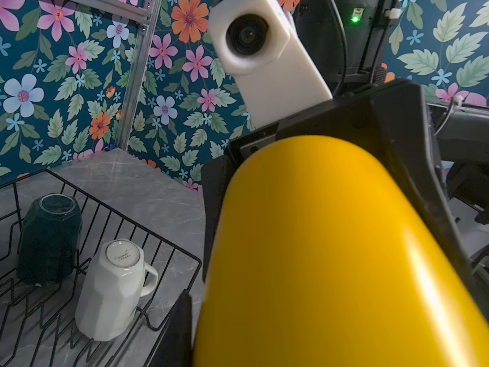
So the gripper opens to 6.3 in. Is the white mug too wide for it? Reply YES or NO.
NO
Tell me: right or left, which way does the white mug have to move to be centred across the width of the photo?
Right
